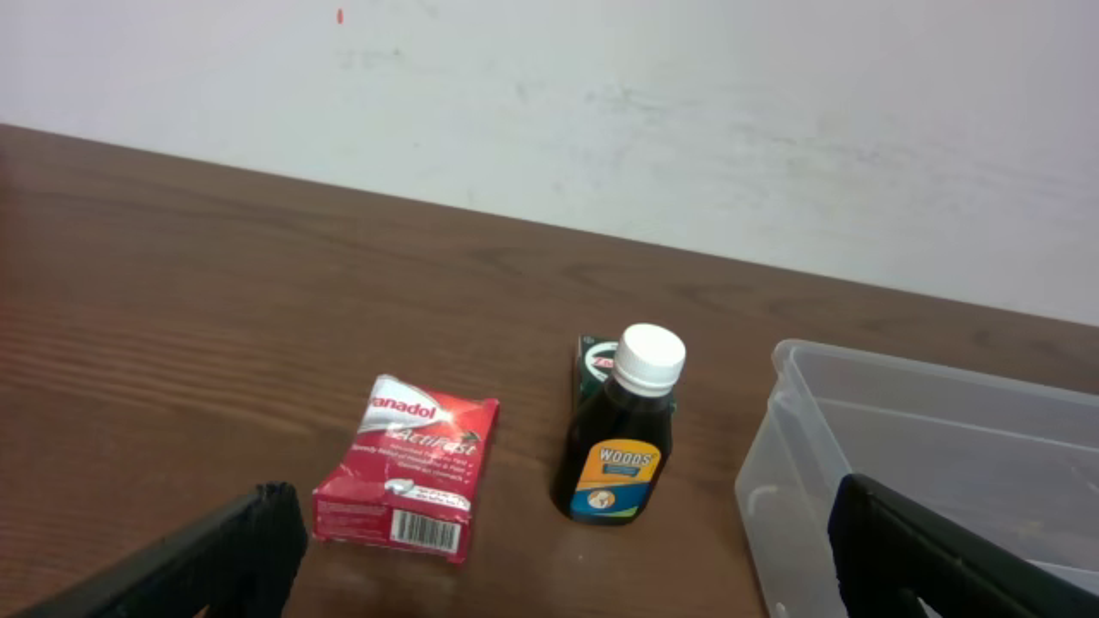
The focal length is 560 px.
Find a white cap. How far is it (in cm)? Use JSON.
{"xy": [649, 354], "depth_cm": 24.5}
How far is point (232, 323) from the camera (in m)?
0.374
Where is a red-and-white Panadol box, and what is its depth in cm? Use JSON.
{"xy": [395, 496], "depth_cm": 24.6}
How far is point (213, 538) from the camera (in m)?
0.073
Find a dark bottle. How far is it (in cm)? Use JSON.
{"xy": [620, 430], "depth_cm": 25.8}
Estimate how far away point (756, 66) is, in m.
0.517
